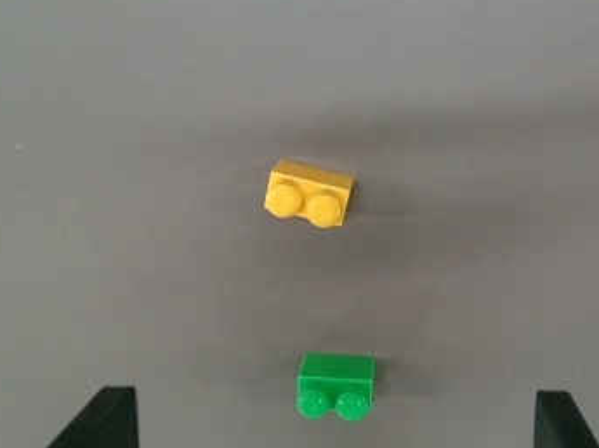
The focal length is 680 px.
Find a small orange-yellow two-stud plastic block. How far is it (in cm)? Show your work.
Position in the image: (309, 193)
Edges: (267, 185), (347, 204)
Span in the image = sqrt((347 - 267)^2 + (204 - 185)^2) = 82 px
Physical span: about 6.2 cm
Distance = focal length * physical span / span in the image = 680 * 6.2 / 82 = 51.4 cm
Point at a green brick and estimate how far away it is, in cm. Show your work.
Position in the image: (335, 381)
Edges: (297, 384), (373, 388)
Span in the image = sqrt((373 - 297)^2 + (388 - 384)^2) = 76 px
Physical span: about 6.3 cm
Distance = focal length * physical span / span in the image = 680 * 6.3 / 76 = 56.4 cm
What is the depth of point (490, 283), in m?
0.57
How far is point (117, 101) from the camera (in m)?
0.54
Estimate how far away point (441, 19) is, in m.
0.52
